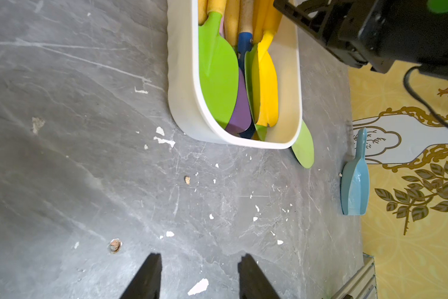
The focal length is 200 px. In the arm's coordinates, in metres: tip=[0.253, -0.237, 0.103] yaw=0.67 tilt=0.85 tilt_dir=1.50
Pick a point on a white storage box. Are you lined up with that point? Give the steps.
White storage box: pixel (193, 119)
Spot straight below the gripper: (127, 226)
Gap right in the image ≈ 0.037 m
Gap up in the image ≈ 0.084 m
Image right, in the arm's axes = (cos(yaw), sin(yaw)) = (cos(0.67), sin(0.67)) = (0.784, 0.621)
Image up, in the arm's axes = (-sin(yaw), cos(yaw)) = (-0.621, 0.784)
Move = gap right · image right + gap up · image up = 0.037 · (0.784, 0.621) + 0.084 · (-0.621, 0.784) = (-0.023, 0.089) m
New position = tip + move = (0.253, -0.237) + (-0.023, 0.089) = (0.230, -0.148) m
Distance to move = √((-0.023)² + 0.089²) = 0.092 m
Lined up (within 0.02 m)? 0.092 ≥ 0.02, so no
